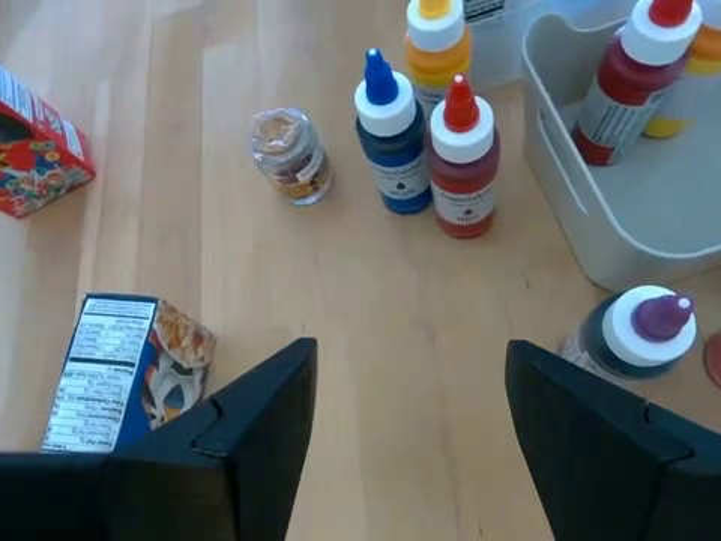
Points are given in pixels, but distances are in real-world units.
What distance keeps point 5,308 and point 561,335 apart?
0.37m

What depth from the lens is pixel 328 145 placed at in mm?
336

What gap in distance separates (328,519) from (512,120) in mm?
263

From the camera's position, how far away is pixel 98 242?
34.7cm

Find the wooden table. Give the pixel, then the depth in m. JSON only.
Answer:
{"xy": [182, 226], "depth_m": 0.338}

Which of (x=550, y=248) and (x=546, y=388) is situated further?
(x=550, y=248)

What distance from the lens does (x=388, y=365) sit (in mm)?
278

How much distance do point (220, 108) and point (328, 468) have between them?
265 mm

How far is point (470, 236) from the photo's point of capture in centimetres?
28.8

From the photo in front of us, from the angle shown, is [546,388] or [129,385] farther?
[129,385]

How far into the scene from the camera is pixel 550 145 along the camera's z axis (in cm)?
24.5

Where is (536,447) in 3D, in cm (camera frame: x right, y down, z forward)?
(3.3, 3.3, 8.9)

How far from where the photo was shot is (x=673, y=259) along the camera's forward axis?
0.19m

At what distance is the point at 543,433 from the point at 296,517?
0.702 feet

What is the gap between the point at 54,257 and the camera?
0.35 metres

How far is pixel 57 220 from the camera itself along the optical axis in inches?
14.24

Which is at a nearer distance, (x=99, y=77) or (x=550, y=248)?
(x=550, y=248)

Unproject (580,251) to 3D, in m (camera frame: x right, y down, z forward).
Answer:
(0.120, -0.010, 0.263)
